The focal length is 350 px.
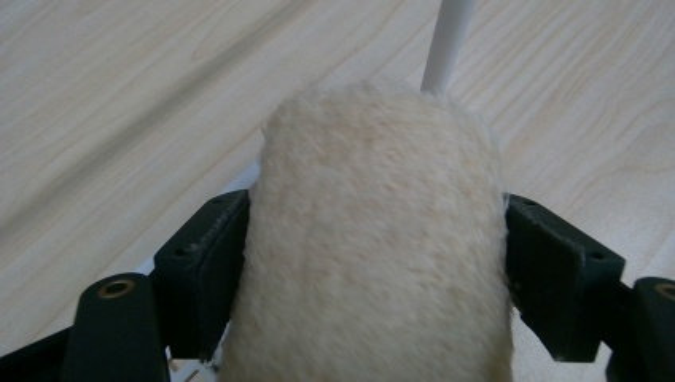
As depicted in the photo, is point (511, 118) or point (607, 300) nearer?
point (607, 300)

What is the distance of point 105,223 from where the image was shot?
0.135 meters

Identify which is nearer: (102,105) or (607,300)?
(607,300)

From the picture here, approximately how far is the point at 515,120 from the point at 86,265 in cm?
17.6

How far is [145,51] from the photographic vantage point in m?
0.163

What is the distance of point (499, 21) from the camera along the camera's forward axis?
6.10 inches

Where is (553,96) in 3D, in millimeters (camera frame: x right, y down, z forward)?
(88, -39, 141)

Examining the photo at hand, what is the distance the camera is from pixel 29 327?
12.3cm

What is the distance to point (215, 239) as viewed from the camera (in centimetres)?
7.1

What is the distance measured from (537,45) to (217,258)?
0.516 feet

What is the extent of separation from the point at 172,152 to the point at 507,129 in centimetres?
13.7

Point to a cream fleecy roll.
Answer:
(374, 245)

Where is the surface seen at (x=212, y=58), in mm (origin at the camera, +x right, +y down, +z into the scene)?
(-58, -62, 159)

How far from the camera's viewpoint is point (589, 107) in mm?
138

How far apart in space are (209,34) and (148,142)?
60 millimetres

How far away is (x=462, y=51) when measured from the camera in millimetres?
151

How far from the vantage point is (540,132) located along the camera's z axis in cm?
13.5

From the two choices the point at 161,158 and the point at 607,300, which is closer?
the point at 607,300
